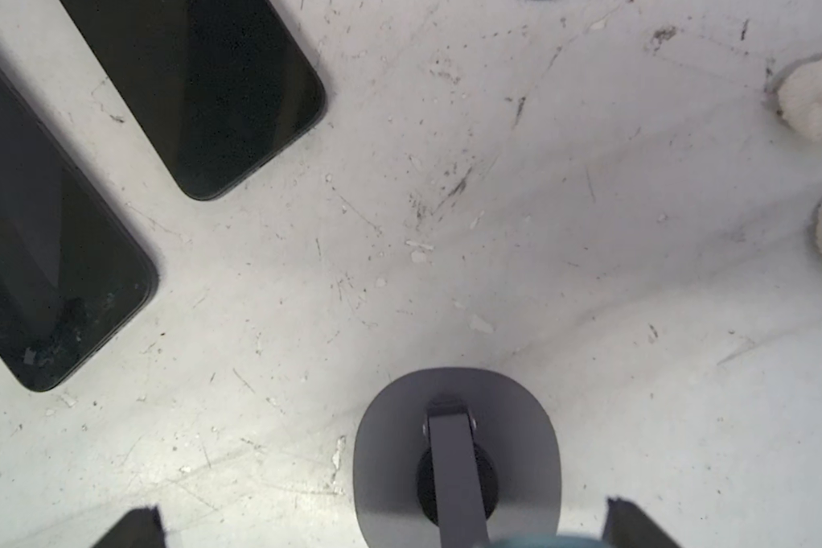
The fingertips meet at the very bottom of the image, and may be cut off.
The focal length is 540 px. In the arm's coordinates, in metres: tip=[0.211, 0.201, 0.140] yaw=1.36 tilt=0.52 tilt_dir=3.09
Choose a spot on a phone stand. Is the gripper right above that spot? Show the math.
Phone stand: at (457, 456)
Where the gripper would land: (406, 377)
Offset right in the image ≈ 0.019 m
Offset up in the image ≈ -0.021 m
Image right, in the arm's axes = (cos(yaw), sin(yaw)) = (cos(1.36), sin(1.36)) = (0.209, 0.978)
Image up, in the arm's axes = (-sin(yaw), cos(yaw)) = (-0.978, 0.209)
Move = offset right × image right + offset up × image up = 0.019 × (0.209, 0.978) + (-0.021) × (-0.978, 0.209) = (0.025, 0.014) m
Goal = tip + move = (0.211, 0.201) + (0.025, 0.014) = (0.236, 0.215) m
Distance to move = √(0.025² + 0.014²) = 0.029 m
Lined up (within 0.02 m)? 0.029 ≥ 0.02, so no
